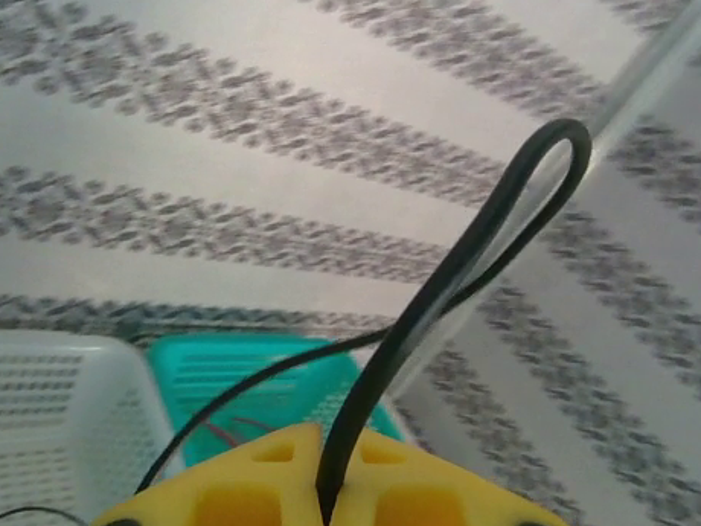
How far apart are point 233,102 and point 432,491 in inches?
18.17

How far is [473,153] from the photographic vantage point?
0.691m

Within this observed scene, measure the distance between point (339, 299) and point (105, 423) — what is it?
1.080 ft

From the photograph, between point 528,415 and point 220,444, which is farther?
point 528,415

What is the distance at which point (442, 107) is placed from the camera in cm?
61.7

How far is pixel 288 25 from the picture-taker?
1.534 feet

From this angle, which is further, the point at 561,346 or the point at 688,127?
the point at 561,346

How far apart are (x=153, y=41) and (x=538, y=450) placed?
0.667 metres

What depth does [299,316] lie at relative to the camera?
0.753 meters

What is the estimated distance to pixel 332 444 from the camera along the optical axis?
0.077 m

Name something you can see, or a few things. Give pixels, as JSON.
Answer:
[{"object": "black cable", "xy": [454, 282]}]

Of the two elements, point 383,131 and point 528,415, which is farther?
point 528,415

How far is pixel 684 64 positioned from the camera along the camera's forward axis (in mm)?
694

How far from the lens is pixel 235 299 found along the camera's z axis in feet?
2.199

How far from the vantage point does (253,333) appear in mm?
729

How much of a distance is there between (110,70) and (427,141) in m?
0.338

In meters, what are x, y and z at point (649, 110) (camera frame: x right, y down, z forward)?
(0.356, -0.181, 0.719)

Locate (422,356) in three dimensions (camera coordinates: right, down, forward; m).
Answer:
(0.109, 0.140, 0.920)
